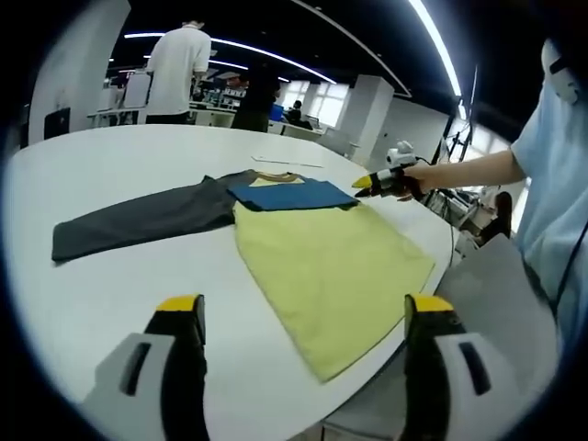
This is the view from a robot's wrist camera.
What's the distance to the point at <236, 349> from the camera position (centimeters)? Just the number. 12.7
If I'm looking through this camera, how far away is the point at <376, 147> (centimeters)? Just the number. 496.4
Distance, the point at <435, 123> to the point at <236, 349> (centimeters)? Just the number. 552.2
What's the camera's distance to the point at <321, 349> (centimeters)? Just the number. 15.0
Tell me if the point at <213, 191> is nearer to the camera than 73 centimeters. Yes.
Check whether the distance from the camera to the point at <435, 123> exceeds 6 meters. No.
